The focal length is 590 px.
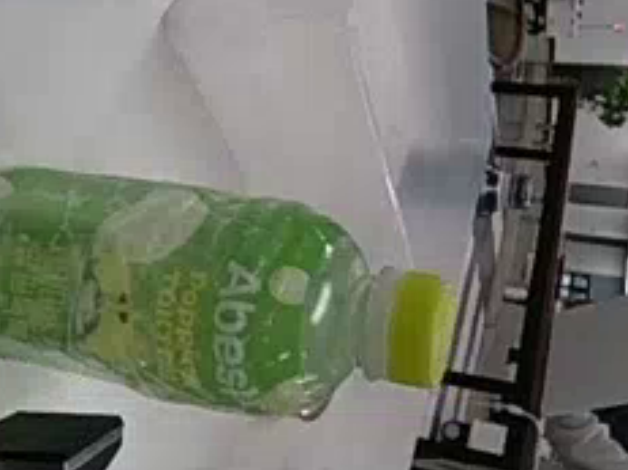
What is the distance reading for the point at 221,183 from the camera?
32.5cm

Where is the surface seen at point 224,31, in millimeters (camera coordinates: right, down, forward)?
(-37, -86, 251)

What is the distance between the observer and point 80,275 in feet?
0.550

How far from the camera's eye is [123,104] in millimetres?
253

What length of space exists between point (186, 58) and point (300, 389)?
179mm

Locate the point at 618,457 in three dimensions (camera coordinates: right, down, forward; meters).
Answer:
(0.856, 0.634, 1.576)

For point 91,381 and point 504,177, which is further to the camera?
point 504,177

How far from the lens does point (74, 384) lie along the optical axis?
24.6cm

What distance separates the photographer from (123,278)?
16.2 centimetres

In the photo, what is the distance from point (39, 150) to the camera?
0.220 meters

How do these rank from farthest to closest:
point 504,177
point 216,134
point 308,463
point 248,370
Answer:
point 504,177, point 308,463, point 216,134, point 248,370

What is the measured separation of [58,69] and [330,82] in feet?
0.333

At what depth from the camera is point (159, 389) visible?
16.7 cm

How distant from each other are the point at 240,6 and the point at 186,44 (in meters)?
0.035

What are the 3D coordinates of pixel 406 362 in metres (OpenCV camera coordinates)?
(0.024, 0.033, 0.152)

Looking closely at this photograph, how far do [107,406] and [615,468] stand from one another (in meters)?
1.704

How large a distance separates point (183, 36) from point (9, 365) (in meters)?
0.145

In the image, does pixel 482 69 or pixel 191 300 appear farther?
pixel 482 69

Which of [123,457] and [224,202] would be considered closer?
[224,202]

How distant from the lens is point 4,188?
0.631 feet

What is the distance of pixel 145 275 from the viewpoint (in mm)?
160

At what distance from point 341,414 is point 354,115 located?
34.0cm

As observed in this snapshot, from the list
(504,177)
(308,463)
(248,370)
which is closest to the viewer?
(248,370)
